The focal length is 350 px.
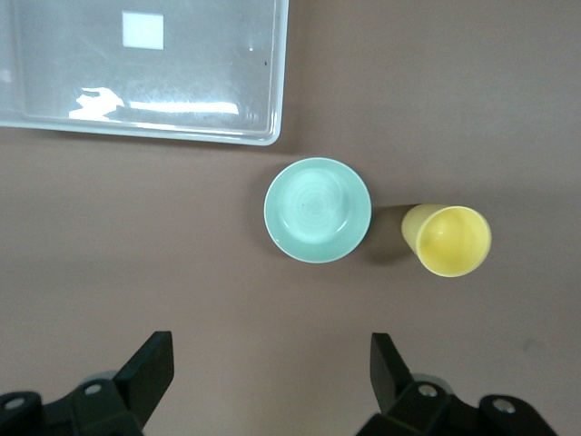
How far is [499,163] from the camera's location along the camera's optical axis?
43.1cm

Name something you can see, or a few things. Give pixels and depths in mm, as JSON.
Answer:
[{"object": "tub", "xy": [182, 127], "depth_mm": 416}, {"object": "cup", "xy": [447, 242], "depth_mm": 418}, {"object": "bowl", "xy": [317, 210], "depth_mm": 437}]

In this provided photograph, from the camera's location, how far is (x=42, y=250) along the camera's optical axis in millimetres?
439

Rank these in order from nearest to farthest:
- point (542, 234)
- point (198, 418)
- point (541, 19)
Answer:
1. point (541, 19)
2. point (542, 234)
3. point (198, 418)

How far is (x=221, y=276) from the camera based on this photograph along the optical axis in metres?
0.452

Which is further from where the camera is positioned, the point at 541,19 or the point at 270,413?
the point at 270,413

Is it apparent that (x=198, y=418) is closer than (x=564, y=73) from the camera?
No

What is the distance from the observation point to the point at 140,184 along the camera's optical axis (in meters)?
0.426

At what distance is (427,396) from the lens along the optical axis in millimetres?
102

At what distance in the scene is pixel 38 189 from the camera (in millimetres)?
424

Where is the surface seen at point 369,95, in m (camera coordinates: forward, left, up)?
(0.413, -0.090, 0.148)

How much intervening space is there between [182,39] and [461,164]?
362 mm

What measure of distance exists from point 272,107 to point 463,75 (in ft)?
0.745

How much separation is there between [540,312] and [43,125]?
0.654 m

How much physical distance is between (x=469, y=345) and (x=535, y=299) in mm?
106

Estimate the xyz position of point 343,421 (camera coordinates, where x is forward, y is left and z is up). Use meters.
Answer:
(0.498, -0.072, -0.285)

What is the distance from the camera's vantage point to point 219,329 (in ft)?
1.527

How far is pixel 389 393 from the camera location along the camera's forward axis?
118 mm
